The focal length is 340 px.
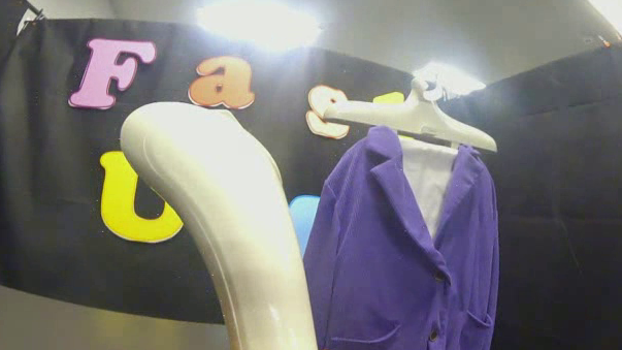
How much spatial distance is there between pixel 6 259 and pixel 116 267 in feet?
1.123

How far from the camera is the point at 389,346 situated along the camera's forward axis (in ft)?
1.179

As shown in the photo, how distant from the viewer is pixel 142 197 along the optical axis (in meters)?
0.833

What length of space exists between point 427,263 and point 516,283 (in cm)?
73.4

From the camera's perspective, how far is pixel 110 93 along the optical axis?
2.789 ft

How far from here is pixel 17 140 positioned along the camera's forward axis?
2.279 ft

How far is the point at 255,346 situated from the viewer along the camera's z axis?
0.100m

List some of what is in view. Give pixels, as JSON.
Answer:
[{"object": "garment steamer", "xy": [251, 279]}]

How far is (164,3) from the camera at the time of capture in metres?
2.082

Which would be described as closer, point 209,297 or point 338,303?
point 338,303

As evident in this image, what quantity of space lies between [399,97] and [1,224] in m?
1.439

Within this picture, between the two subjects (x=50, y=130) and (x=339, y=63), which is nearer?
(x=50, y=130)

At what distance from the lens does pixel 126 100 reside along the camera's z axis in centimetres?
86.6

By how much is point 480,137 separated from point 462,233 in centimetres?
19.3

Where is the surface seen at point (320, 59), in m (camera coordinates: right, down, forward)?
(0.040, -0.483, 1.168)

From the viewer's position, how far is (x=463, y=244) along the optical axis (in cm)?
42.1

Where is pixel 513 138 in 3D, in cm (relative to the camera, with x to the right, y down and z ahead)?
(68.1, -15.6, 99.2)
